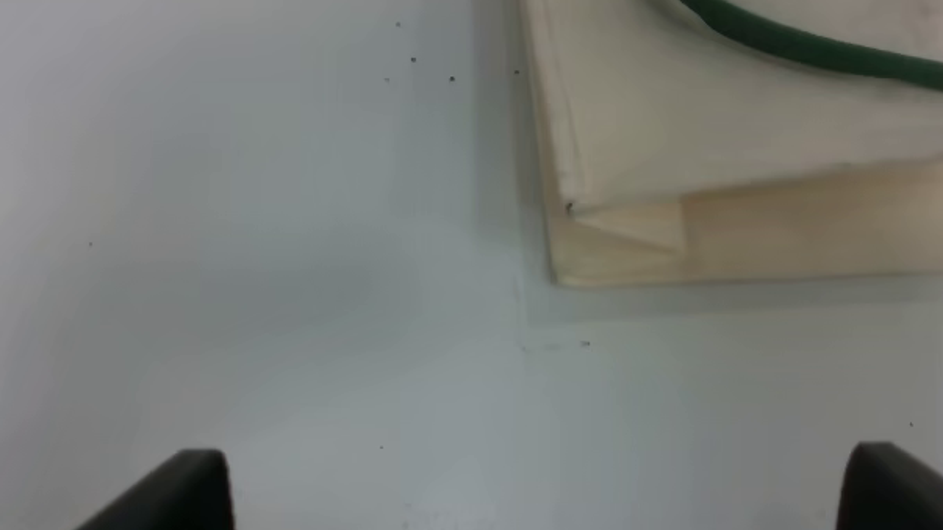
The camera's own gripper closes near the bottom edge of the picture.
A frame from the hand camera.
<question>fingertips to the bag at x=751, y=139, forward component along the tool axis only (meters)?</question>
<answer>About 0.295 m.</answer>
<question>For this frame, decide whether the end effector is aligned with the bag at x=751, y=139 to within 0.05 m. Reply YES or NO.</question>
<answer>NO.</answer>
